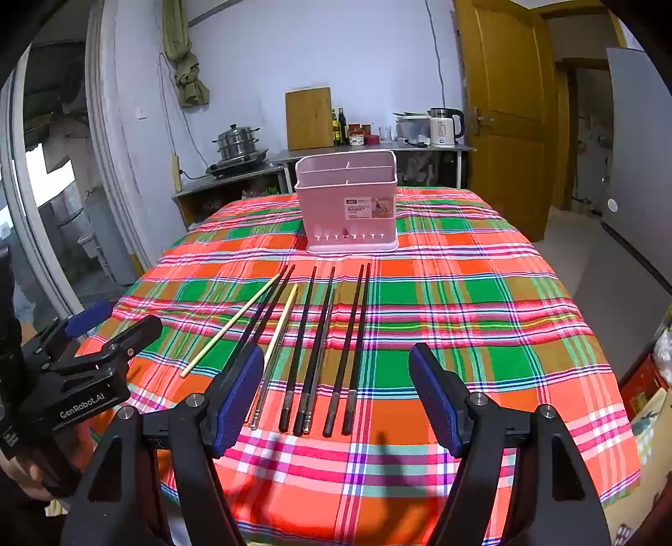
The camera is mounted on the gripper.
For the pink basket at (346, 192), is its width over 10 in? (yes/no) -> no
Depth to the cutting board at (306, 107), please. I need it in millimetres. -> Roughly 1452 mm.
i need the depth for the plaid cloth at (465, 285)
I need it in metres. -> That's 0.294 m.
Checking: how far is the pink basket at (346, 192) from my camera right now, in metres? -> I'd say 0.344 m.
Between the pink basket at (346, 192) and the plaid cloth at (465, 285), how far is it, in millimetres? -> roughly 201 mm
